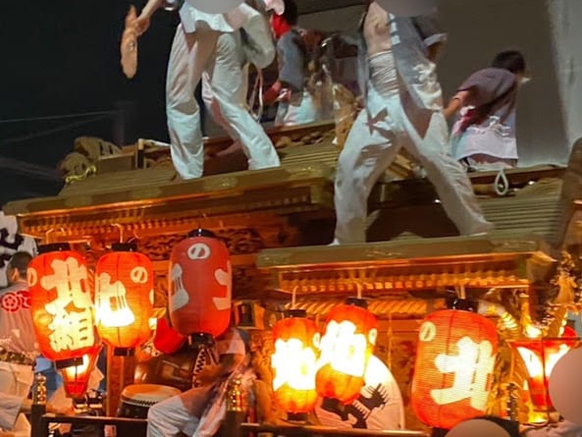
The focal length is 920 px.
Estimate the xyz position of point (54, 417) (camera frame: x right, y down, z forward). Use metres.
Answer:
(-1.87, 1.58, 7.07)

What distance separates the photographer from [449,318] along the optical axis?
590 cm

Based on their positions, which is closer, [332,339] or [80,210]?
[332,339]

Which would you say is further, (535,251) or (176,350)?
(176,350)

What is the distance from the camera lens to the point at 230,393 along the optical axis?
6.43m

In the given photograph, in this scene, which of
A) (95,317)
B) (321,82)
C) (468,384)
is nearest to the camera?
(468,384)

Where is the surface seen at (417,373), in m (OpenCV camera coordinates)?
(0.79, 0.98, 5.92)

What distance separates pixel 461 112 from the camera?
7.86m

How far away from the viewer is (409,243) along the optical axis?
20.0 feet

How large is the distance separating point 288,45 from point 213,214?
2.47 metres

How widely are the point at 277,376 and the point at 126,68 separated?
10.7 ft

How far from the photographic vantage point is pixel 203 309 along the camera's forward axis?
6.71 m

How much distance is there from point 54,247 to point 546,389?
4.04m

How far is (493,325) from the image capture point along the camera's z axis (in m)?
6.00

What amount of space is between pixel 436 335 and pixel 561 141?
889cm

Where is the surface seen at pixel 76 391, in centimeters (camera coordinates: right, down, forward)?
(-193, 156, 809)

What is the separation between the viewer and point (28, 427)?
802cm

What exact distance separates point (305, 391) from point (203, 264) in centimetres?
119

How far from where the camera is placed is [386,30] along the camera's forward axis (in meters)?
6.34

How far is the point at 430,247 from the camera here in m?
6.03

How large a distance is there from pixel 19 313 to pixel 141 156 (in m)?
1.87

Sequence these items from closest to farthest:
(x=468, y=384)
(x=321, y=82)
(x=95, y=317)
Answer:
(x=468, y=384) → (x=95, y=317) → (x=321, y=82)
